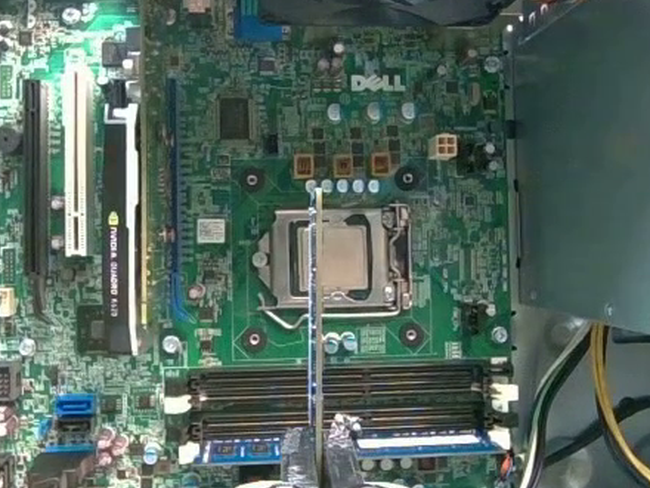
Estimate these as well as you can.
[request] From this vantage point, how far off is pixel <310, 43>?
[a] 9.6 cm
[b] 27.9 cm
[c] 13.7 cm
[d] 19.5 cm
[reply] [b]
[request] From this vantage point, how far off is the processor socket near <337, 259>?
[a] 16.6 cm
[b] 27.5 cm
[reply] [b]
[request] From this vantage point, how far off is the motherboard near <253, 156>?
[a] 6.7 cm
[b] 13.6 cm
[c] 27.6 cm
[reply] [c]
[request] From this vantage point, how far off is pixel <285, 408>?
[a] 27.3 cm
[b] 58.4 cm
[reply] [a]
